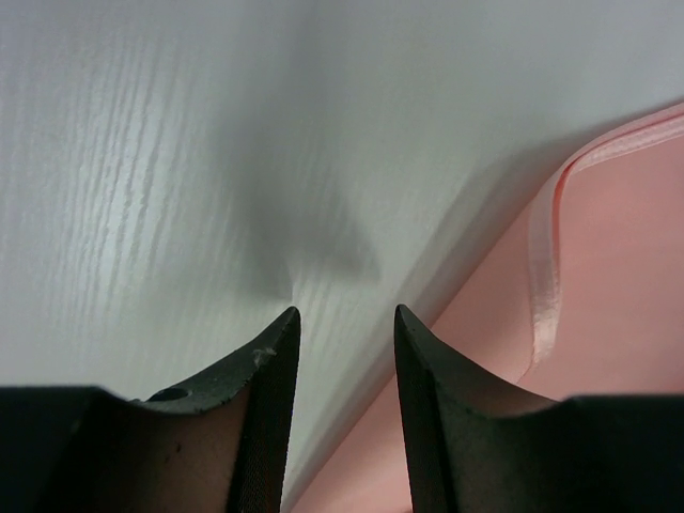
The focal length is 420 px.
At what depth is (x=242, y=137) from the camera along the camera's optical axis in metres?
0.129

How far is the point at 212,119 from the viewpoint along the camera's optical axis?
0.124 m

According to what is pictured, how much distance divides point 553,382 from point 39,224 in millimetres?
229

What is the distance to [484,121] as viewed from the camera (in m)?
0.144

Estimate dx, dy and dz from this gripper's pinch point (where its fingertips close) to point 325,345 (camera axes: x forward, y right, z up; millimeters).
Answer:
(21, -7, -17)

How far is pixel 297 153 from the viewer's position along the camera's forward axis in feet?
0.441

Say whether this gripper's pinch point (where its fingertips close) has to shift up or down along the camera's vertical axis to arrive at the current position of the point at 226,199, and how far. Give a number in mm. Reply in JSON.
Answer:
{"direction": "up", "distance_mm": 38}

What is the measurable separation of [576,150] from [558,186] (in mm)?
18

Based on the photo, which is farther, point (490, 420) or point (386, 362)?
point (386, 362)

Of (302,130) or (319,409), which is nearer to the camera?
(302,130)

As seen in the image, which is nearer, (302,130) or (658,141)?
(302,130)

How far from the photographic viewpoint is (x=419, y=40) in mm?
128

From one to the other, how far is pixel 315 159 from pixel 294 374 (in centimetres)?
6.9

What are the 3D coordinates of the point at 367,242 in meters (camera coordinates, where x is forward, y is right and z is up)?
(0.154, 0.007, 0.006)

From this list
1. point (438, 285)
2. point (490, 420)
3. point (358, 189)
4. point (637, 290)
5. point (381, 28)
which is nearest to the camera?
point (490, 420)

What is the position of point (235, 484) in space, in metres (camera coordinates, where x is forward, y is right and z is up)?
(0.068, -0.019, -0.037)

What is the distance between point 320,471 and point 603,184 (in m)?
0.181

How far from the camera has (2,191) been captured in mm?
120

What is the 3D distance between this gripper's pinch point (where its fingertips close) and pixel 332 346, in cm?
2.8

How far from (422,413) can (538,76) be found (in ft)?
0.392

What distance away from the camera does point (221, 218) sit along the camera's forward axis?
0.453 feet

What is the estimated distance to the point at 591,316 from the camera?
198mm

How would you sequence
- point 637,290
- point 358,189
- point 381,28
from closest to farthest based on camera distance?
point 381,28
point 358,189
point 637,290

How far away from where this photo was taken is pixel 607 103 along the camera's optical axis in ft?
0.498

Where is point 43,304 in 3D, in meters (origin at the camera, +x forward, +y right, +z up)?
(0.136, -0.100, -0.015)

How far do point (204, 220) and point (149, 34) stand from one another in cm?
5.5

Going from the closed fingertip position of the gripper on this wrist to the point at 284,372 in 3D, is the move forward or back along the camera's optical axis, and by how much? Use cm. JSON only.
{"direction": "back", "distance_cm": 3.8}
